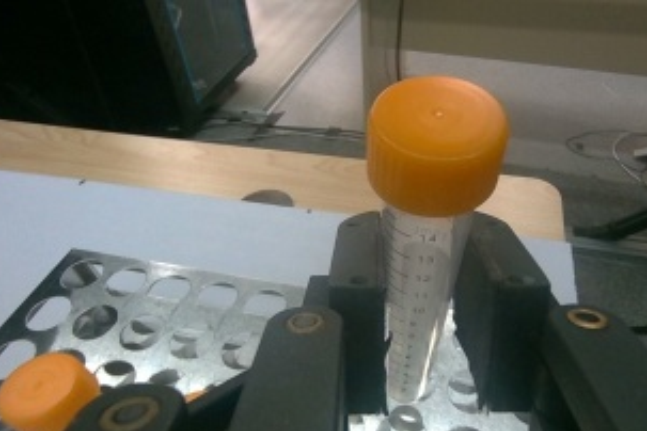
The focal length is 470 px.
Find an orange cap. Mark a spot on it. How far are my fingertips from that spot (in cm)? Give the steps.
Where the fingertips would meet: pixel (422, 283), depth ~ 11.2 cm
Orange cap: pixel (438, 129), depth ~ 5.6 cm
Forward = object depth - fingertip depth = 5.6 - 11.2 = -5.6 cm
Right of the fingertips ~ -0.2 cm
Down from the fingertips ~ -2.2 cm
Total distance = sqrt(forward**2 + right**2 + down**2) = sqrt((-5.6)**2 + (-0.2)**2 + (-2.2)**2) = 6.0 cm
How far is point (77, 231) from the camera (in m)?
0.349
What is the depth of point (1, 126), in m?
0.497
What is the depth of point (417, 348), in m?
0.103
